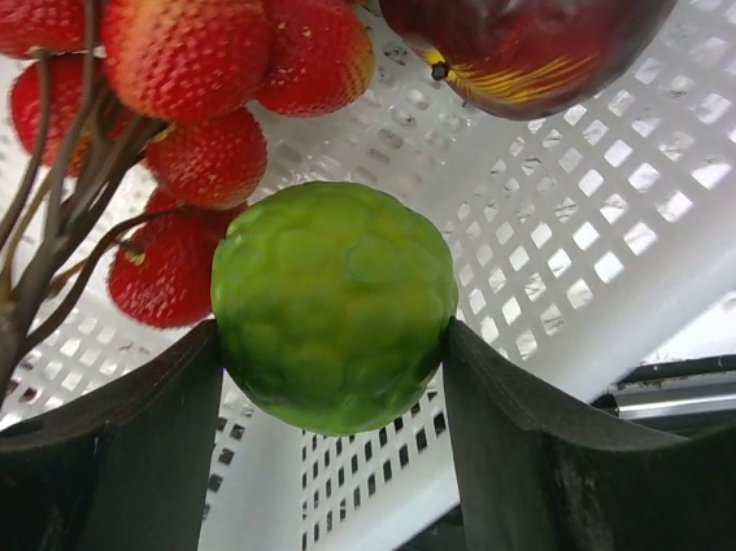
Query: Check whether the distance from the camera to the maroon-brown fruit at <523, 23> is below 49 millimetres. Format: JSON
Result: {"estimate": false}
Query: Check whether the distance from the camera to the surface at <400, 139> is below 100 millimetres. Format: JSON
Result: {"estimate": false}
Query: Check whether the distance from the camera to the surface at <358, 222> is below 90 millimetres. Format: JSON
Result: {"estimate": false}
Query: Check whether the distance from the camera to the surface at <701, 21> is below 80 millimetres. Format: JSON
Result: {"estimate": false}
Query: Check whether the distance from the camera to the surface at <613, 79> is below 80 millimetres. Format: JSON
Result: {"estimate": false}
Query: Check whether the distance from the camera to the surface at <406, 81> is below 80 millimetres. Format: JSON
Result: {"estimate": false}
